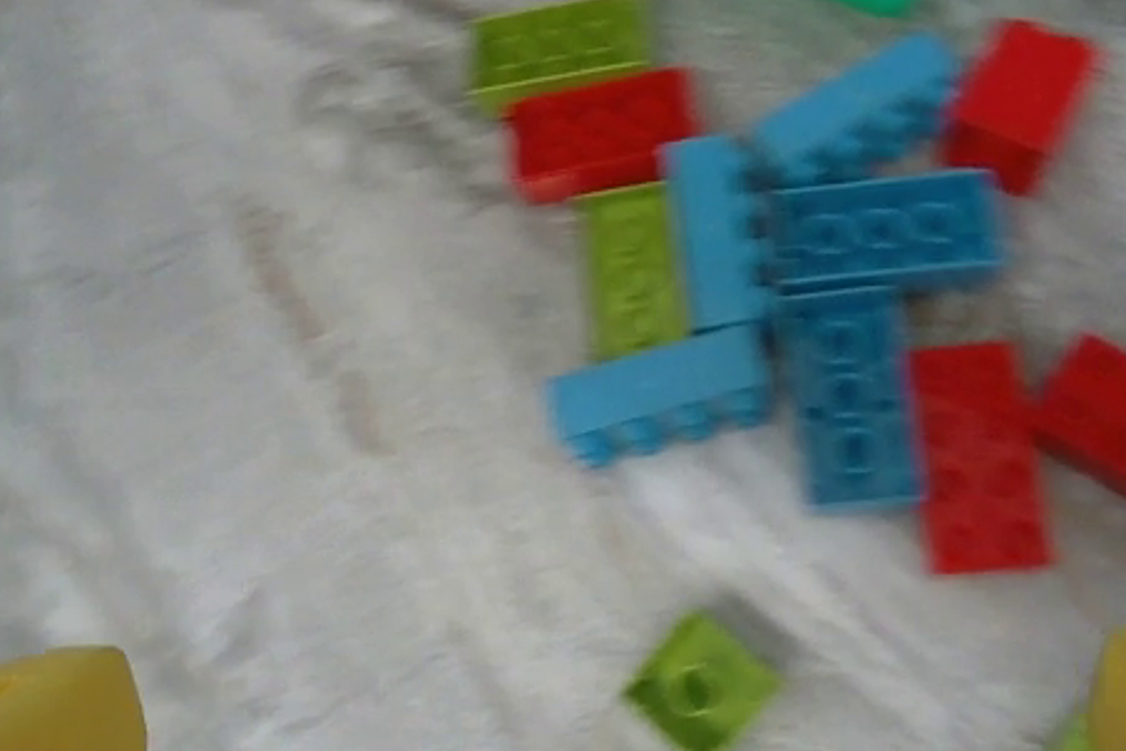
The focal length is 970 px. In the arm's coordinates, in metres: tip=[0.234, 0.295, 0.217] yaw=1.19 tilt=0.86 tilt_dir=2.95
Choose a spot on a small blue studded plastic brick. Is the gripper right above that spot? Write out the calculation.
Small blue studded plastic brick: at (868, 115)
Where the gripper would land: (766, 706)
Offset right in the image ≈ 0.047 m
Offset up in the image ≈ 0.166 m
Image right, in the arm's axes = (cos(yaw), sin(yaw)) = (cos(1.19), sin(1.19)) = (0.372, 0.928)
Image up, in the arm's axes = (-sin(yaw), cos(yaw)) = (-0.928, 0.372)
Move = offset right * image right + offset up * image up = 0.047 * (0.372, 0.928) + 0.166 * (-0.928, 0.372) = (-0.137, 0.105) m
Goal = tip + move = (0.234, 0.295) + (-0.137, 0.105) = (0.097, 0.400) m
Distance to move = sqrt((-0.137)^2 + 0.105^2) = 0.173 m
Lined up (within 0.02 m)? 0.173 >= 0.02, so no
